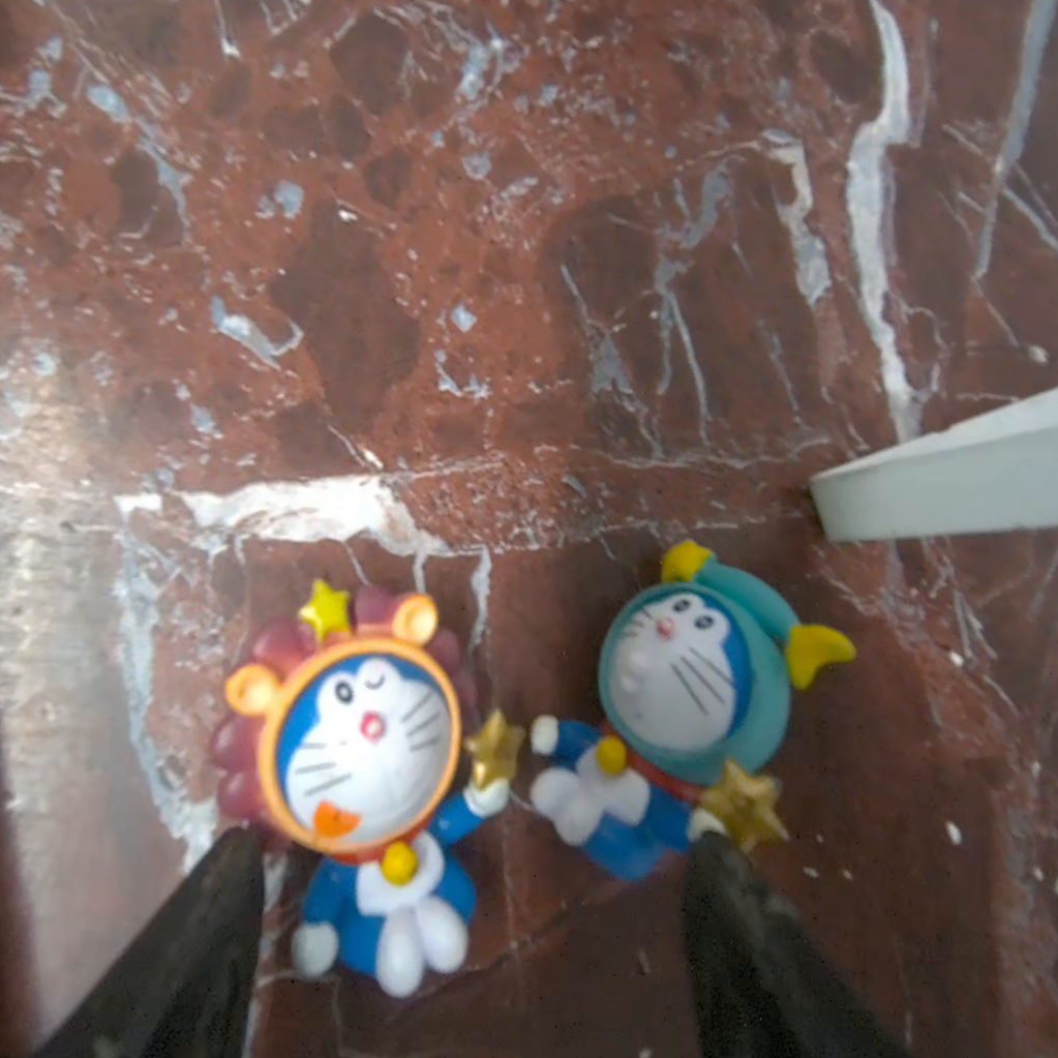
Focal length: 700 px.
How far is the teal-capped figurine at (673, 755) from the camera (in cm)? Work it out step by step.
Physical span ≈ 4.7 cm
Edges: (601, 864), (780, 596)
Span in pixels = √((780 − 601)² + (864 − 596)²) = 322 px
Distance = focal length × physical span ÷ span in pixels = 700 × 4.7 ÷ 322 = 10.2 cm
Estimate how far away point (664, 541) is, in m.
0.132
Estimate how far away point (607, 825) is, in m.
0.106
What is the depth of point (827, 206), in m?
0.152
